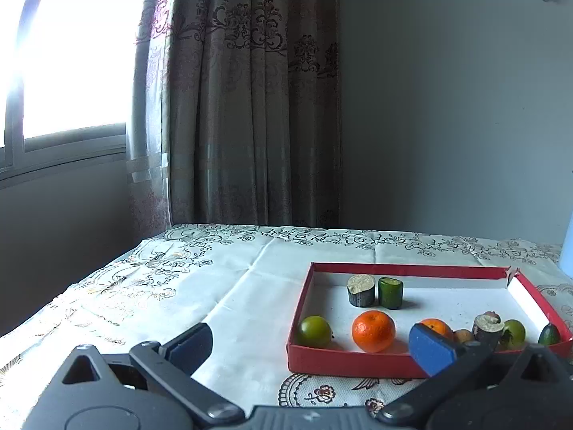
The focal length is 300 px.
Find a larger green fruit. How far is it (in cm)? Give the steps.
Pixel: (314, 331)
Opposite edges: (297, 331), (331, 331)
Apparent size = 331 - 297 = 34 px
Real size ~ 3.4 cm
Distance = focal length * real size / apparent size = 300 * 3.4 / 34 = 30.0 cm
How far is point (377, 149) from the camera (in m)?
1.212
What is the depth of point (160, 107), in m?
0.625
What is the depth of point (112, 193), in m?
0.714
